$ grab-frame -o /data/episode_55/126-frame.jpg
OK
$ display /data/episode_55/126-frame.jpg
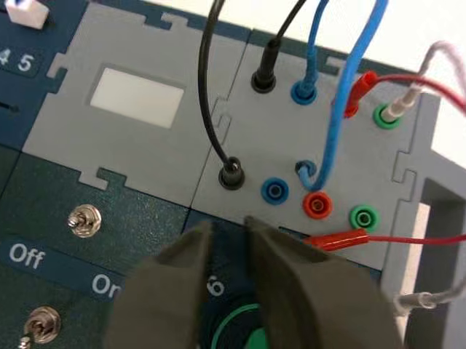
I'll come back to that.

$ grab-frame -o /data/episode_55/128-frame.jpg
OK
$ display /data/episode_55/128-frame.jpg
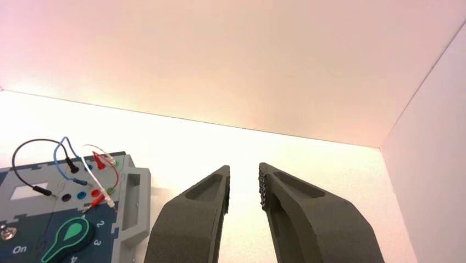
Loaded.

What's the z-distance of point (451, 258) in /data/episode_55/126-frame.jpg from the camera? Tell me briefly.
15.8 cm or so.
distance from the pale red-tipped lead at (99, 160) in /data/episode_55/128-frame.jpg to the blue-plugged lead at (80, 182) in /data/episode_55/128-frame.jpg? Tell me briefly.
About 5.8 cm, straight-line.
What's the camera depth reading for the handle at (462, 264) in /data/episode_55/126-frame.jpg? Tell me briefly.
Depth: 15.7 cm.
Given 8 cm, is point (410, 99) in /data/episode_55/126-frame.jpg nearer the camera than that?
No.
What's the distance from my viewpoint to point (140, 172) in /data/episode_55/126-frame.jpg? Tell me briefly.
Estimated at 16.1 cm.
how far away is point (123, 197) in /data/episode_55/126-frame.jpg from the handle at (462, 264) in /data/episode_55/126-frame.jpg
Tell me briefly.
Somewhere around 17.0 cm.
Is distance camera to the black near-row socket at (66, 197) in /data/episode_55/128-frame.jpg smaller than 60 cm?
Yes.
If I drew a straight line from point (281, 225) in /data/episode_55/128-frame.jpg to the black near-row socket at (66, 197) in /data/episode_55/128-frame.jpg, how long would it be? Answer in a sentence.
The distance is about 40.0 cm.
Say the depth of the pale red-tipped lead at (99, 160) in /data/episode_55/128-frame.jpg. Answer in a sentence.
The depth is 42.6 cm.
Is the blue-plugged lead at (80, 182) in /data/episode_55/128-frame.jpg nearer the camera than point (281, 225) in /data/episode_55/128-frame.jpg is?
No.
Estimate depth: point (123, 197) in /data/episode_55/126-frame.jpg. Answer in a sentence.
The camera is 15.8 cm from point (123, 197) in /data/episode_55/126-frame.jpg.
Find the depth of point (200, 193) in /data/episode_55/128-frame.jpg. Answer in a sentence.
It's roughly 9.4 cm from the lens.
